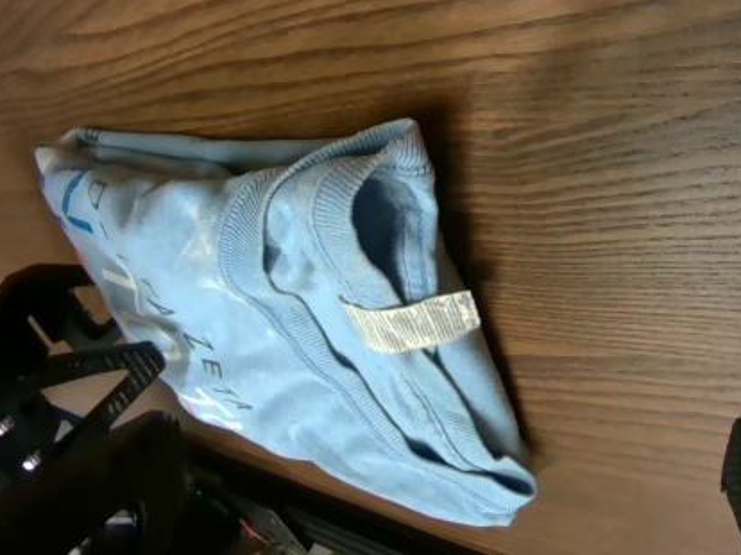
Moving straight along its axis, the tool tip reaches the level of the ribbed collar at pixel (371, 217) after 4in.
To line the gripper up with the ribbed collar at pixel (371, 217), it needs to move 1in left.
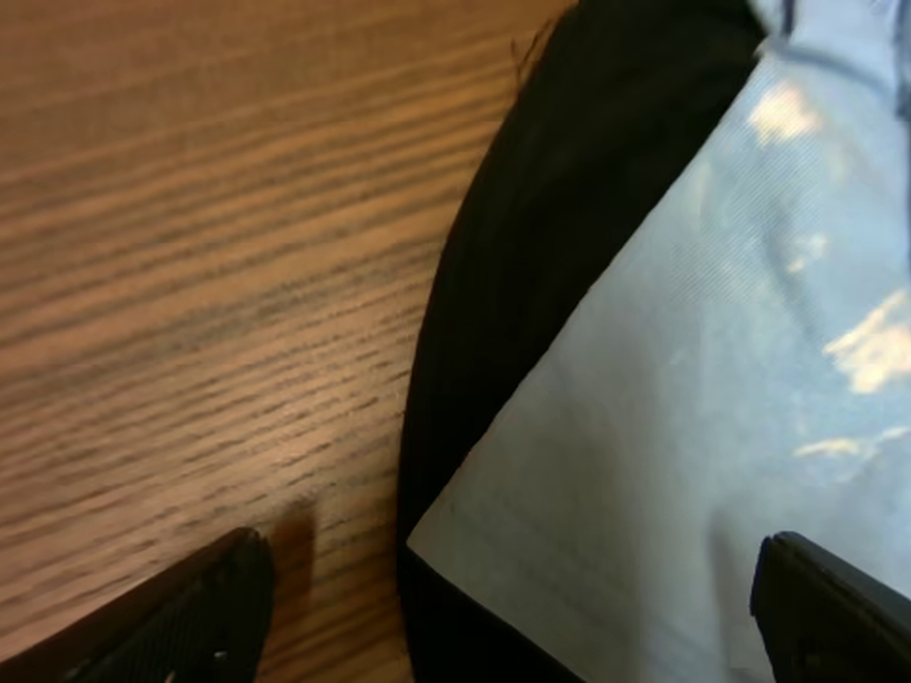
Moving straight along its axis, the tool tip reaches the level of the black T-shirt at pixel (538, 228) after 2in.
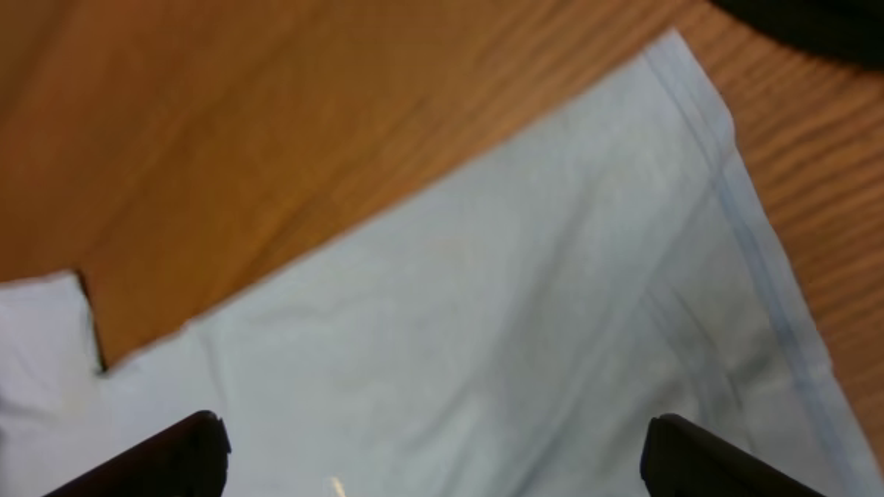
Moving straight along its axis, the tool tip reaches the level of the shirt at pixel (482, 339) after 6in.
